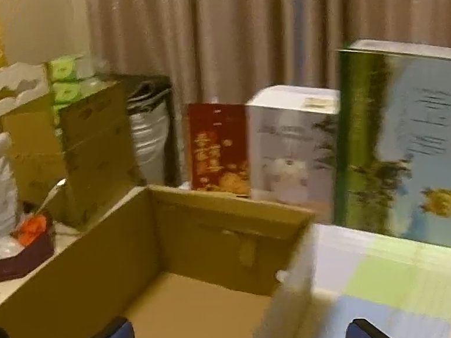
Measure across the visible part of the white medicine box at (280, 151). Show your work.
Physical size ≈ 13.3 cm
Opposite edges: (248, 150), (335, 155)
Size in the image = √((335 - 248)² + (155 - 150)²) = 87 px
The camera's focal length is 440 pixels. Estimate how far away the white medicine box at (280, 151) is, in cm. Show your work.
Depth = focal length · physical size / size in the image = 440 · 13.3 / 87 = 67.3 cm
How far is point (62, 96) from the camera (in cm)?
143.0
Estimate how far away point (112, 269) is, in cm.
48.2
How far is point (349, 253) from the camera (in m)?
0.60
